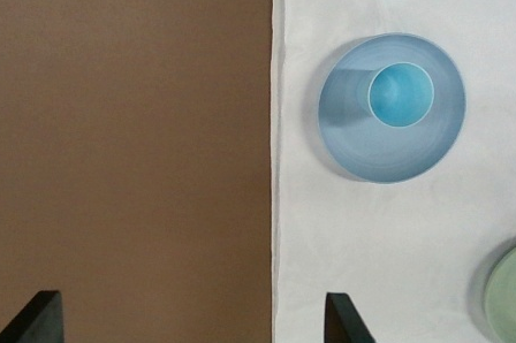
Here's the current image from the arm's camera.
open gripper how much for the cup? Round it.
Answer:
~9cm
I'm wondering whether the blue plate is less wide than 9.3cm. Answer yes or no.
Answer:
No
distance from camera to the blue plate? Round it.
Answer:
~61cm
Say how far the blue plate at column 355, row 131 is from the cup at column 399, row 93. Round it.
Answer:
~7cm
